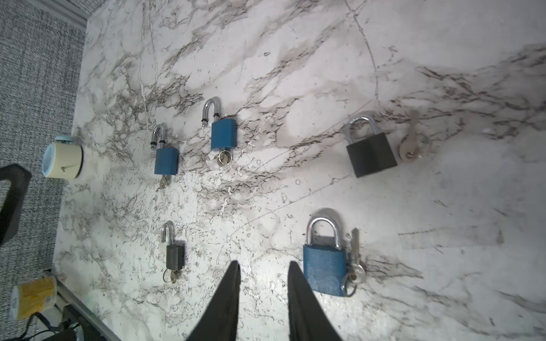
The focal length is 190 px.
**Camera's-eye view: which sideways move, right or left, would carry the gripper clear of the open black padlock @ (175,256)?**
Right.

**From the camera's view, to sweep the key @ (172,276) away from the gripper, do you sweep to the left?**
Yes.

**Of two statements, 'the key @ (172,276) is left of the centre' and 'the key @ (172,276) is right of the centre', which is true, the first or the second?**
The first.

